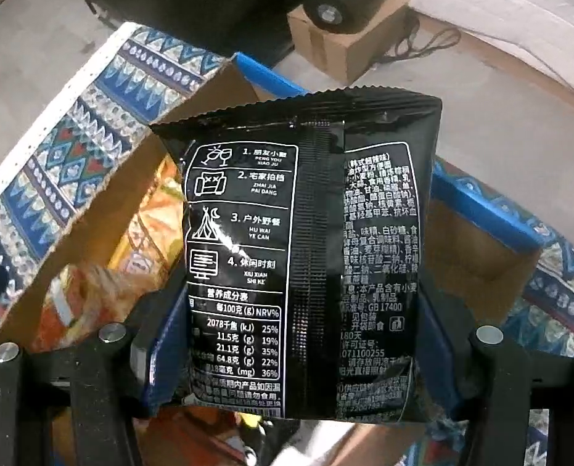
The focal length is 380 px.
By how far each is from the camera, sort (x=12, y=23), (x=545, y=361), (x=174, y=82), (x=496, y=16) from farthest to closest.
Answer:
(x=12, y=23) → (x=496, y=16) → (x=174, y=82) → (x=545, y=361)

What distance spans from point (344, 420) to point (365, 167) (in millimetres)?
71

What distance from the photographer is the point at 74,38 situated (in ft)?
3.577

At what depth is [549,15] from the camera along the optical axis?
512 millimetres

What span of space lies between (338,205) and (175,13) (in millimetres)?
600

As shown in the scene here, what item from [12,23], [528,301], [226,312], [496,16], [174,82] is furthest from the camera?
[12,23]

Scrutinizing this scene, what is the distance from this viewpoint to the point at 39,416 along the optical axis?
6.3 cm

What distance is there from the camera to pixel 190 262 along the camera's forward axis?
96mm

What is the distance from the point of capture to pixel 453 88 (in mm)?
715

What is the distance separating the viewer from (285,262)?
94 mm

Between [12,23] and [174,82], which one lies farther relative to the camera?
[12,23]

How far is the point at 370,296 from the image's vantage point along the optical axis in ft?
0.309

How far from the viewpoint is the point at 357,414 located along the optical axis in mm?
97

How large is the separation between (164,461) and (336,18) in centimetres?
73.8

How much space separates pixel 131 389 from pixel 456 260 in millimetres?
222

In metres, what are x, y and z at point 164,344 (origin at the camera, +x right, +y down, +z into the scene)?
(-0.027, 0.025, 0.079)

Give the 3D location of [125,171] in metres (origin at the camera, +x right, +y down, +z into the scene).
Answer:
(-0.105, -0.036, 0.229)

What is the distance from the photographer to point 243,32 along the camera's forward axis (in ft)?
2.227

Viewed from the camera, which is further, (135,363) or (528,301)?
(528,301)

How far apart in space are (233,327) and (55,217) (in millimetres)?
376

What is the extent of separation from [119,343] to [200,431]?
21.5cm

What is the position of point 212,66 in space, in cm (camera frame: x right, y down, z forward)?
(-8.0, -17.2, 36.7)

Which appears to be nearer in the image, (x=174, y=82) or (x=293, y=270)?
(x=293, y=270)
